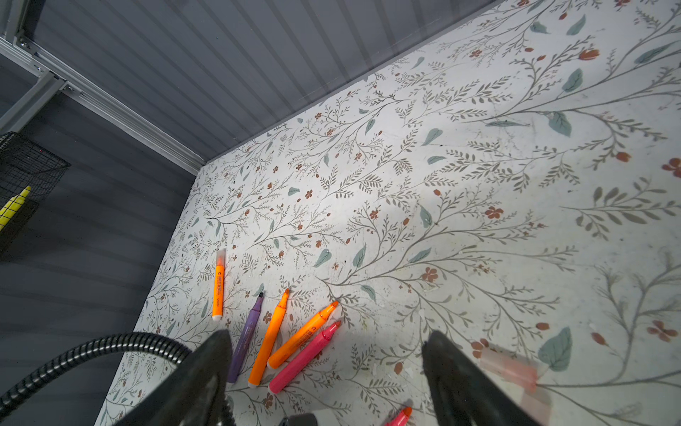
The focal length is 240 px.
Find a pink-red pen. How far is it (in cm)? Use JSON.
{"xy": [313, 348], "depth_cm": 28.6}
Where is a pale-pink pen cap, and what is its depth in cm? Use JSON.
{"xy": [516, 371], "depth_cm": 18.5}
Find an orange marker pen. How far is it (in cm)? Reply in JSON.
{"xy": [218, 291], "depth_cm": 44.0}
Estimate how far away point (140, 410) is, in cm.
5.9
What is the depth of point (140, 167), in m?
0.711
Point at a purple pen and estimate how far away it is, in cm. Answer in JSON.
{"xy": [252, 321], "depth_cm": 36.4}
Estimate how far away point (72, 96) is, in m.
0.611
